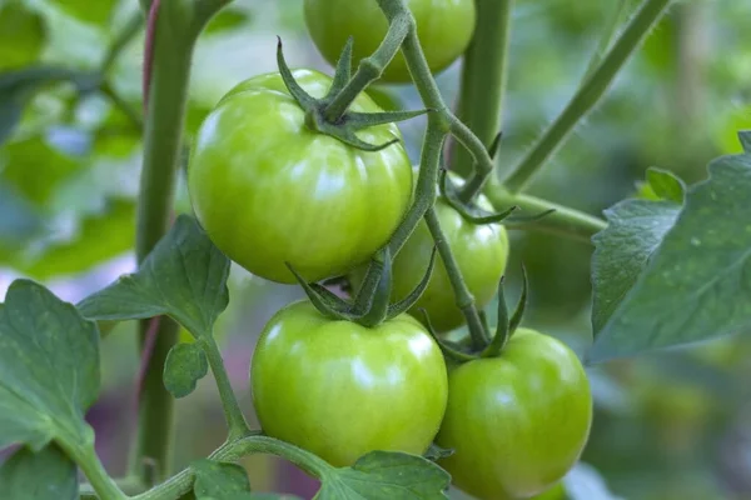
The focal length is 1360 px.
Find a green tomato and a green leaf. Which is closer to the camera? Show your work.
Green tomato: at (293, 183), depth ≈ 38.6 cm
Green leaf: at (170, 283), depth ≈ 44.6 cm
Depths: 38.6 < 44.6
Closer to the camera: green tomato
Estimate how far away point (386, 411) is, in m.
0.394
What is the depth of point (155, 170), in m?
0.522
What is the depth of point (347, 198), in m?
0.390
